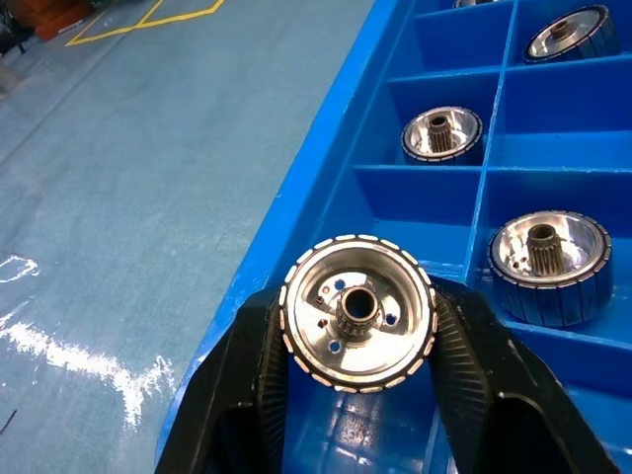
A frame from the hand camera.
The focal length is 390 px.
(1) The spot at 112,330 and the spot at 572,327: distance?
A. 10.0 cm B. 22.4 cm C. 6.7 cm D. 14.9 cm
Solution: B.
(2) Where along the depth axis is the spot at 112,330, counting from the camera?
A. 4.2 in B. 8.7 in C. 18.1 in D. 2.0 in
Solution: B.
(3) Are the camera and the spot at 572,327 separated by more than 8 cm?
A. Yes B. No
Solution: A.
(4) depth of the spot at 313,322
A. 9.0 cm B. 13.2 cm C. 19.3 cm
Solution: A.
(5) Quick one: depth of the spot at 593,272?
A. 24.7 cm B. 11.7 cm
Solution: B.
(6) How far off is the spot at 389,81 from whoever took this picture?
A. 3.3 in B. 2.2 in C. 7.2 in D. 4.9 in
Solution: C.
